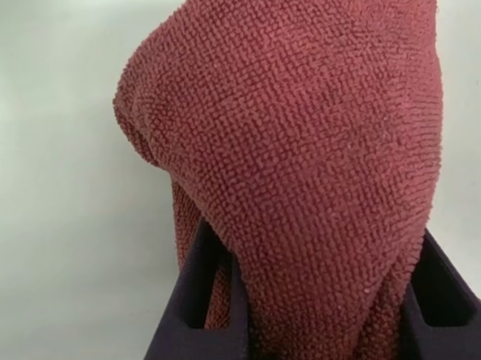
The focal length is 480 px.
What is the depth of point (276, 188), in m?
0.080
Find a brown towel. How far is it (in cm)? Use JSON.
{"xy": [278, 103], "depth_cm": 8.0}
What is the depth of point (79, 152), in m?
0.164
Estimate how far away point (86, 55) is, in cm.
16.4
